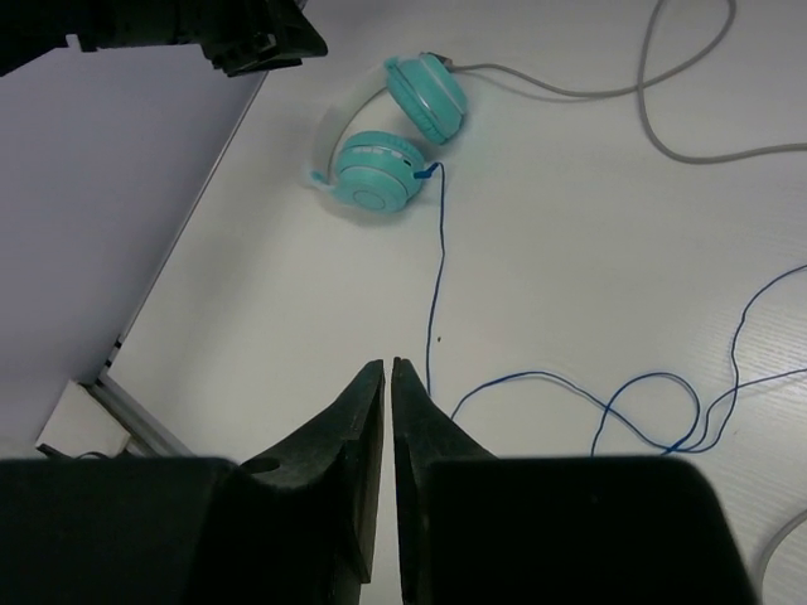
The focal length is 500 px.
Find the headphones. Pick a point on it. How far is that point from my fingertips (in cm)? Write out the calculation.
Where the fingertips would meet: at (388, 370), depth ≈ 14.9 cm
Headphones: at (380, 175), depth ≈ 45.2 cm
Ahead = object depth − fingertip depth = 45.2 − 14.9 = 30.3 cm
Right of the fingertips ≈ -1.8 cm
Down from the fingertips ≈ -13.7 cm
Distance = √(ahead² + right² + down²) = √(30.3² + (-1.8)² + (-13.7)²) = 33.3 cm
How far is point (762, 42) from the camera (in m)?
0.384
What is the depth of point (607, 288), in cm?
38.2
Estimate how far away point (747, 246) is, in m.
0.343
